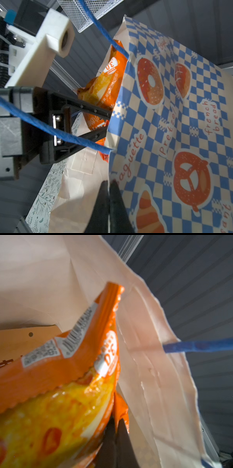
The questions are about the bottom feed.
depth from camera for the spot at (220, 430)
598 millimeters
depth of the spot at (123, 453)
64 millimeters
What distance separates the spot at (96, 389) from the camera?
69 millimeters
